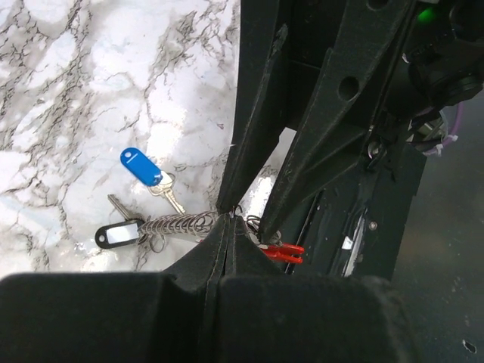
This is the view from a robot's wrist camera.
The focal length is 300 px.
Hey, how wide's the blue key at x=134, y=160 (millimeters)? Roughly is fine. Answer: Probably around 22 millimetres.
How long is the blue key at x=134, y=160, measured along its longest visible side (millimeters)? Roughly is fine. Answer: Roughly 50 millimetres.
Please determine how far apart the blue key at x=134, y=160 and the silver key at x=163, y=189 are. I need it in millimeters. Roughly is fine. Answer: They're about 41 millimetres apart.
